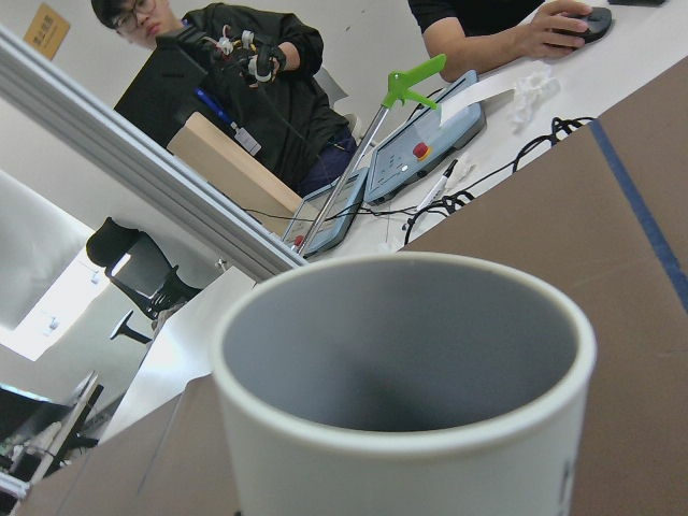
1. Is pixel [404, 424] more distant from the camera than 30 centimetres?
No
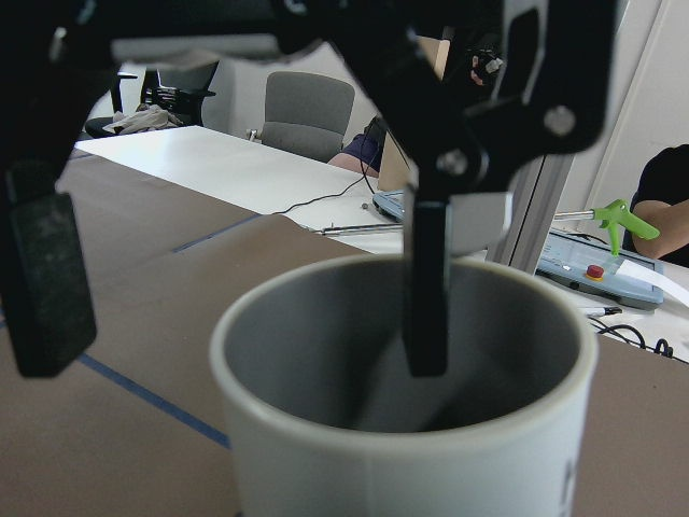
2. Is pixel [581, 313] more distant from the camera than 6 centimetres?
Yes
